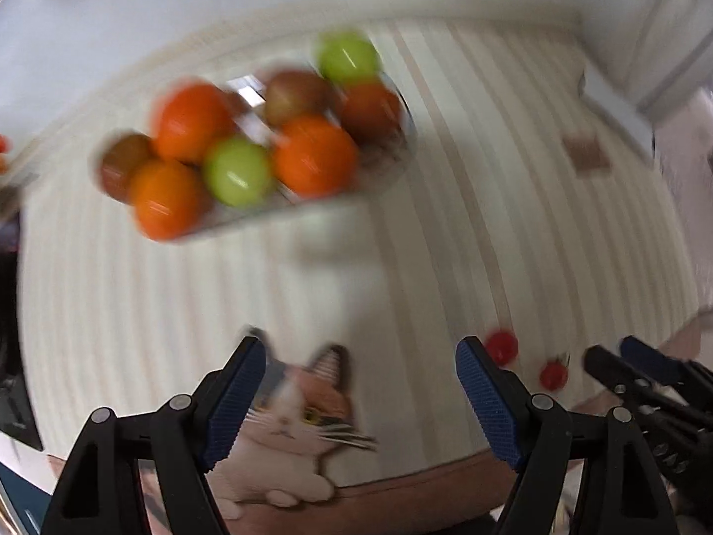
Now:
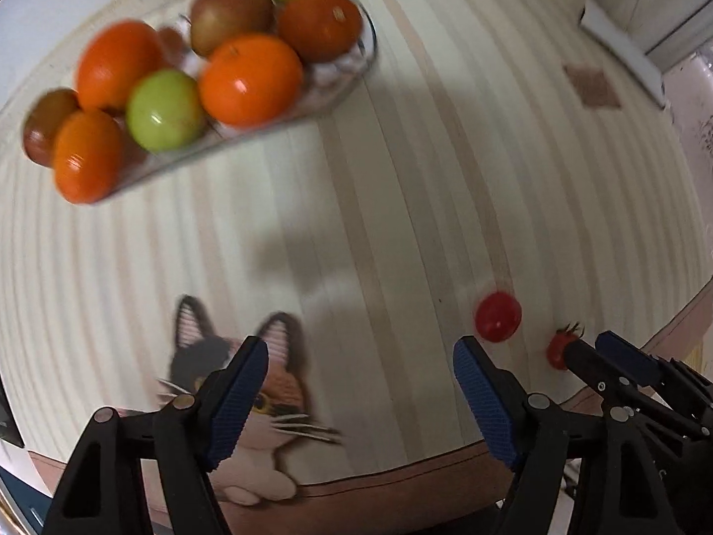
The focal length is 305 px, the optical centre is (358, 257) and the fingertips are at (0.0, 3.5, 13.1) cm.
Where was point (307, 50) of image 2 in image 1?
[359, 133]
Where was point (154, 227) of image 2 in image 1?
[223, 266]
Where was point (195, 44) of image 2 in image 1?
[268, 119]
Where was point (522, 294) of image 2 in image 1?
[519, 330]
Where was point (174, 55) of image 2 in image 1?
[239, 117]
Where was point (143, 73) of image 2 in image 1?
[218, 135]
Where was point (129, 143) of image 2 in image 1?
[204, 194]
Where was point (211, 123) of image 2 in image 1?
[278, 187]
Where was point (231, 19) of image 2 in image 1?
[299, 102]
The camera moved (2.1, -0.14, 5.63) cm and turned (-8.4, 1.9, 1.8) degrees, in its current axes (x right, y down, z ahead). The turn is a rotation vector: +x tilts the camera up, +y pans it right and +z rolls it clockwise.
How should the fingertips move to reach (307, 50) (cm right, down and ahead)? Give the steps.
Same point in image 1: (359, 133)
Lens distortion: too large to triangulate
Depth by eye ≈ 15.2 cm
Right of the camera ≈ -3.1 cm
Down from the camera ≈ -12.5 cm
From the fingertips = (right, down, depth) - fingertips = (-3.1, -12.5, 15.2) - (0.0, 3.5, 13.1) = (-3.1, -16.0, 2.1) cm
Would closing now pinch that exact spot? no
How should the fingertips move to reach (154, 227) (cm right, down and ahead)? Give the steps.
Same point in image 1: (223, 266)
Lens distortion: too large to triangulate
Depth by eye ≈ 18.3 cm
Right of the camera ≈ -14.7 cm
Down from the camera ≈ -2.2 cm
From the fingertips = (right, down, depth) - fingertips = (-14.7, -2.2, 18.3) - (0.0, 3.5, 13.1) = (-14.7, -5.7, 5.2) cm
Would closing now pinch that exact spot? no
